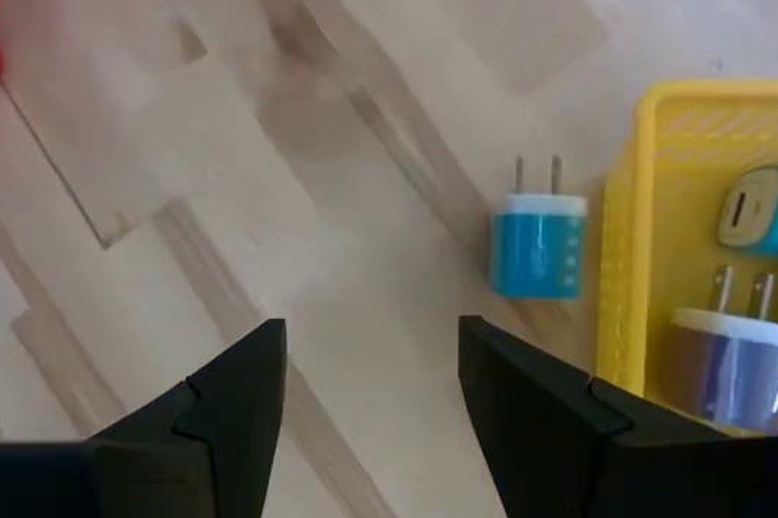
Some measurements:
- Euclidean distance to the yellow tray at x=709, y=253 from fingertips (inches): 5.7
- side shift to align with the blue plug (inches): right by 2.2
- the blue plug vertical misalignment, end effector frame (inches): up by 0.2
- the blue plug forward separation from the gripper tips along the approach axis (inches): 2.3
